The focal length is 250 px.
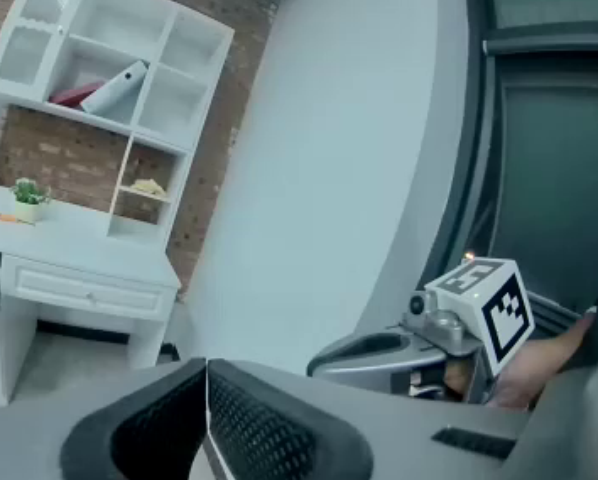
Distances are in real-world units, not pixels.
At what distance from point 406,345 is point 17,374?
1.490 meters

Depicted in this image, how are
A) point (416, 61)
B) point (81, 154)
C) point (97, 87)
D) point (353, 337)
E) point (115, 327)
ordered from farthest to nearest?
point (115, 327) > point (81, 154) > point (97, 87) > point (416, 61) > point (353, 337)

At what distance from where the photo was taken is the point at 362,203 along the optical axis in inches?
29.64

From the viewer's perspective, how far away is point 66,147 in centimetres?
88.5

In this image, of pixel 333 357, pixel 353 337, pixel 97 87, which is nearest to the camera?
pixel 333 357

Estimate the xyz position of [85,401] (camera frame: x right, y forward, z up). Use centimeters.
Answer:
(-5.3, 4.6, -4.6)

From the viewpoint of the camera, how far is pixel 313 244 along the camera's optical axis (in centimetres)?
85.8

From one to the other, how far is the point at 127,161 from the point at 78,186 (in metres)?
0.306

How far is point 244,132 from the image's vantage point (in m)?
1.414

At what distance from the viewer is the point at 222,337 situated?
1130 mm

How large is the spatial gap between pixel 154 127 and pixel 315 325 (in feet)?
3.890

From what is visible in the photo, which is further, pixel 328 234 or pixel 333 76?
pixel 333 76

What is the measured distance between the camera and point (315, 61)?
102.9 cm

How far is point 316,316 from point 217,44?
138.1cm

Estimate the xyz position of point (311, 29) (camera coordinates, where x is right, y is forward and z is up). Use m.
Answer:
(0.135, 1.084, 1.013)

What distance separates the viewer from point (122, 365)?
1149mm

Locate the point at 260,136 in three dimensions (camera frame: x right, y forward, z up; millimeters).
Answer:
(-173, 1263, 535)

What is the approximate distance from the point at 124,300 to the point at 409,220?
0.896m

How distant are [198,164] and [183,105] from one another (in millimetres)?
354

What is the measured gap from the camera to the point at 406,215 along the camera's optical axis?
666 mm

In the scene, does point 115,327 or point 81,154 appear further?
point 115,327

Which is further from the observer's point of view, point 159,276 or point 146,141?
point 146,141

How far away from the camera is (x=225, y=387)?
3.30 inches
